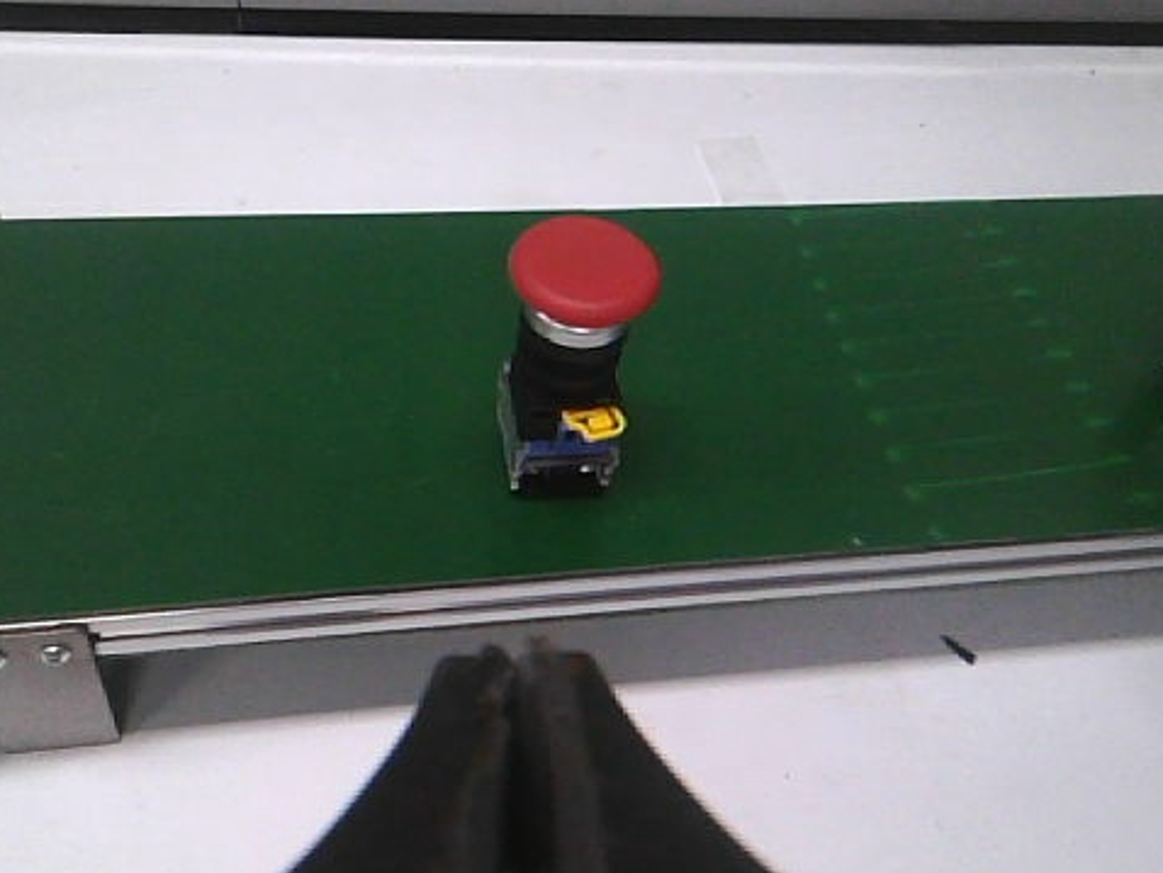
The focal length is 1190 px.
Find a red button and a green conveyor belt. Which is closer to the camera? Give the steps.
Red button: at (585, 271), depth ≈ 29.6 cm
Green conveyor belt: at (1, 421), depth ≈ 34.0 cm
Compare the depths: 29.6 < 34.0
Closer: red button
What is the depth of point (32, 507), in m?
0.324
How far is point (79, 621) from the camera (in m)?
0.306
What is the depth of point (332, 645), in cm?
38.7
